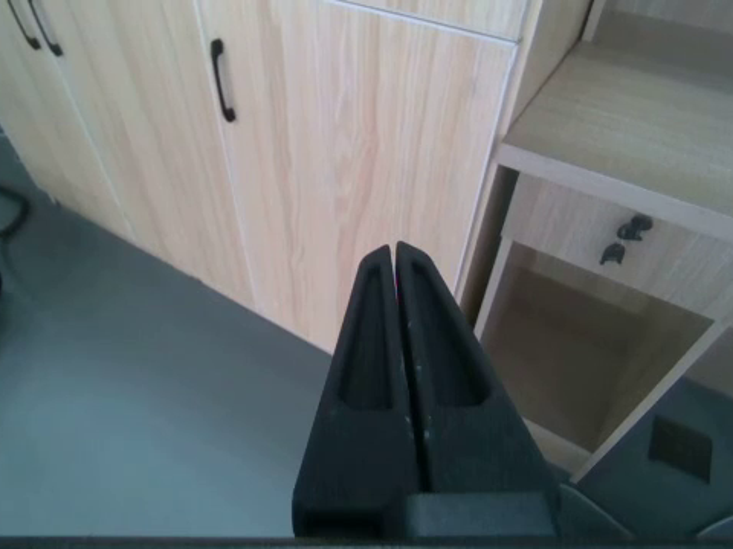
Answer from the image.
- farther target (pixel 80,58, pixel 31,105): pixel 31,105
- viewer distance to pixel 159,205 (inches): 40.2
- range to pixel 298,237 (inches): 33.9
